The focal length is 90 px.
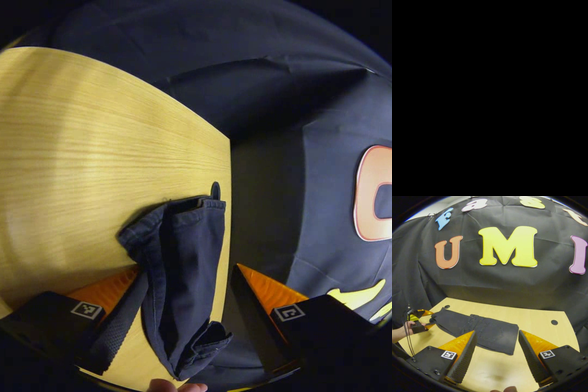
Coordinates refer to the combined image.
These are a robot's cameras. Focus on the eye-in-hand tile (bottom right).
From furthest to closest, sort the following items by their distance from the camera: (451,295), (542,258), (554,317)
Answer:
1. (451,295)
2. (554,317)
3. (542,258)

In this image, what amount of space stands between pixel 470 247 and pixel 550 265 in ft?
1.836

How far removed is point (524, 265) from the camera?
482mm

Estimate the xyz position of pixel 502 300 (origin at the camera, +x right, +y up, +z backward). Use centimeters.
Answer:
(10.0, -5.6, -67.2)

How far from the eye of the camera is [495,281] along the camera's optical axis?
0.599 metres

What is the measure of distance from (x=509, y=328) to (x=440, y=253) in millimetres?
892

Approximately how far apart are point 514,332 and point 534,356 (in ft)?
1.361

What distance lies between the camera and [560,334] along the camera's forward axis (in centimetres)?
35.9

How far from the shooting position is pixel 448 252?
0.627 metres

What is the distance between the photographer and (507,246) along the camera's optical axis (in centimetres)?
46.7

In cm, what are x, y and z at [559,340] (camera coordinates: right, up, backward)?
(39.6, -30.5, -32.0)

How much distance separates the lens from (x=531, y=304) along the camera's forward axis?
1.999 feet

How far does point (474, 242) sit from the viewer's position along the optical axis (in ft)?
1.741

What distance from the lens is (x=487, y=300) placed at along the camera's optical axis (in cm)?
73.0

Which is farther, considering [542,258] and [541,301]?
[541,301]

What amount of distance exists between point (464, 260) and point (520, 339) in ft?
2.182

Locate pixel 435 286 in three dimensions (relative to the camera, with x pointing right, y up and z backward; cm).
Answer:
(-61.0, 9.9, -85.2)

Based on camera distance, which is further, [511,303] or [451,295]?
[451,295]

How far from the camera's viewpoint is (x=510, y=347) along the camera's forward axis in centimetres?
35.3

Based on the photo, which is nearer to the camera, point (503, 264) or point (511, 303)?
point (503, 264)

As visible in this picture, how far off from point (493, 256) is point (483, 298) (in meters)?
0.385

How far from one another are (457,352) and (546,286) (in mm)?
588

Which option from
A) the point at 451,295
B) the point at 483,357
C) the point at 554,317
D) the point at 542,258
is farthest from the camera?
the point at 451,295
